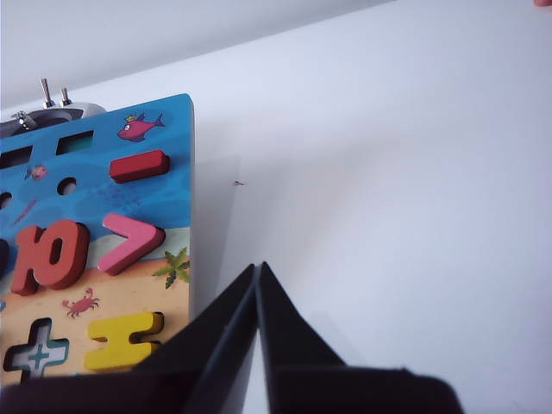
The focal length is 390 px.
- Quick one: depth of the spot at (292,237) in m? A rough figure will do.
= 0.23
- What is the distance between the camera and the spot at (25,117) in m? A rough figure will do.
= 0.29
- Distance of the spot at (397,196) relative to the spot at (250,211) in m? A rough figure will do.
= 0.09
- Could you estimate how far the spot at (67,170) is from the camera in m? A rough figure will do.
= 0.24
